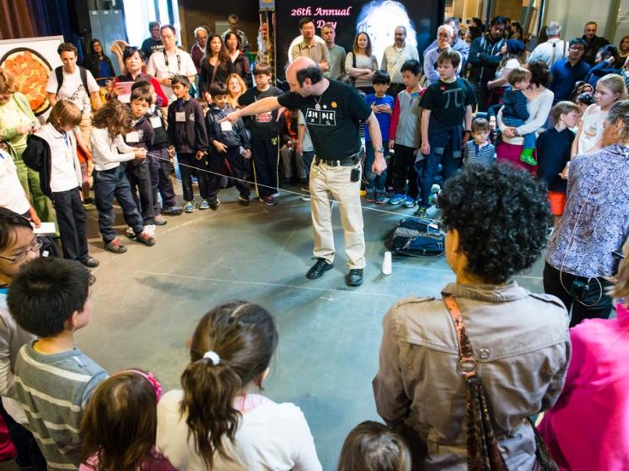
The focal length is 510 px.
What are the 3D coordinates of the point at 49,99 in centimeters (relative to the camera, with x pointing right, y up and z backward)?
(-291, 150, -560)

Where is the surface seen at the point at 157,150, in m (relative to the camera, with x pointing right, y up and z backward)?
(-1.60, 0.87, -5.19)

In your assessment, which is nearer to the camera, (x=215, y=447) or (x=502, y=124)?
(x=215, y=447)

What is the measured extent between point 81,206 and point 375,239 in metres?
2.60

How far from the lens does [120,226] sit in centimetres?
529

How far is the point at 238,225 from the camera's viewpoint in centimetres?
524

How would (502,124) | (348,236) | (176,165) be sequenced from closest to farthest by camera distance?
(348,236), (502,124), (176,165)

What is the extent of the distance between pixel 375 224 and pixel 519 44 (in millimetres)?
4873

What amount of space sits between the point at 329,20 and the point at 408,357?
734 centimetres

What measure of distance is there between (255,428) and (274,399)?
5.18ft

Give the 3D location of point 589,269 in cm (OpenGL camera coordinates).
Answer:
(129, -16, -235)

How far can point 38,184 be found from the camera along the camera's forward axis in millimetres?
4691

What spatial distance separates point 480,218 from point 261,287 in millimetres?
2903

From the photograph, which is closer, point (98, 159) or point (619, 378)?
point (619, 378)

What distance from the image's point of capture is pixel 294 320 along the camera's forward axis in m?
3.57

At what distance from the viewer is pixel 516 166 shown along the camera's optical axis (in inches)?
53.8

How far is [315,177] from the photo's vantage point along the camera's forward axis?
3985mm

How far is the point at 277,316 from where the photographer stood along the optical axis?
3.62m

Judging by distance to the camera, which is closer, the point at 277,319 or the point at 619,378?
the point at 619,378

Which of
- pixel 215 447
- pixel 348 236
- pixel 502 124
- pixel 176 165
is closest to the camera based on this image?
pixel 215 447

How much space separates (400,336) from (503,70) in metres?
6.71

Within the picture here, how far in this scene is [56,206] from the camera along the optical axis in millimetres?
4069

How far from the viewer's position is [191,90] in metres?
6.98
